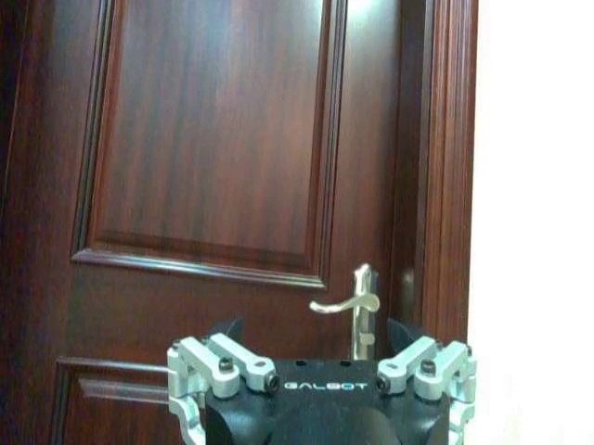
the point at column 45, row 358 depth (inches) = 19.9
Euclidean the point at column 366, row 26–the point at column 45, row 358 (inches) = 28.7
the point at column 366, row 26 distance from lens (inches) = 23.3
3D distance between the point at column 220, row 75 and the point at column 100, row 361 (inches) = 17.0
